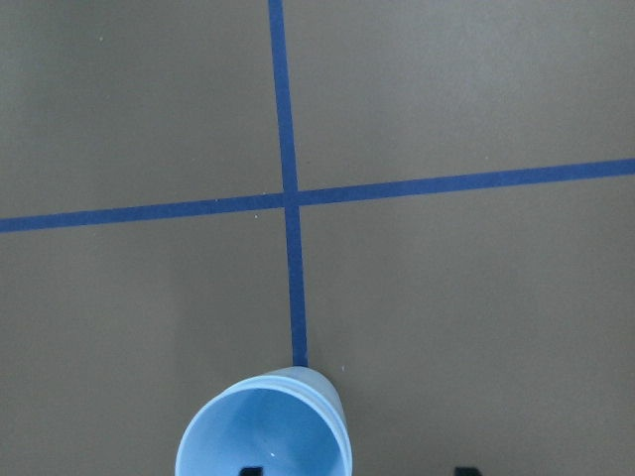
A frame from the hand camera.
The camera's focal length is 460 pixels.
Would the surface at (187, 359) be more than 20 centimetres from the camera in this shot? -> Yes.
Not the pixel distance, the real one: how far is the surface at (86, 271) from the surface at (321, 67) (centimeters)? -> Around 22 centimetres.
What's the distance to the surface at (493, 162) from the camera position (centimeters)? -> Around 30 centimetres.
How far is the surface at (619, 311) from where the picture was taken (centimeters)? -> Around 28 centimetres.
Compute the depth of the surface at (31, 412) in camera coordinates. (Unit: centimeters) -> Around 32 centimetres.
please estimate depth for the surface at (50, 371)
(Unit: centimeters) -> Around 32 centimetres.
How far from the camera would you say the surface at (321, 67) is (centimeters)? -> Around 32 centimetres.
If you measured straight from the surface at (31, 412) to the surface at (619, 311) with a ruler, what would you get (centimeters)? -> Around 39 centimetres.
